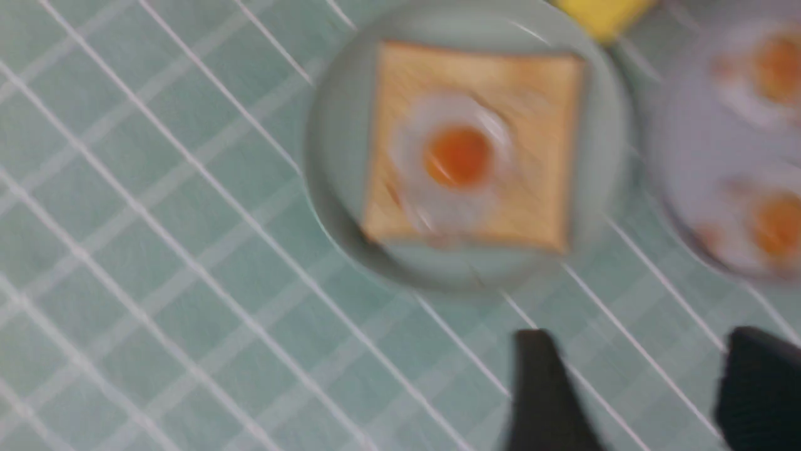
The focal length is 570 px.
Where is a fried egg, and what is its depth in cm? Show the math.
Pixel: (452, 152)
Endpoints: (420, 232), (474, 100)
Size in the image = sqrt((474 - 420)**2 + (232 - 100)**2) = 143 px
Actual size ~ 8.0 cm
Distance from the camera = focal length * actual size / size in the image = 570 * 8.0 / 143 = 31.9 cm
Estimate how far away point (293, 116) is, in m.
0.335
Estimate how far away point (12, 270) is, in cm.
31.6
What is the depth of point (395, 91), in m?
0.319
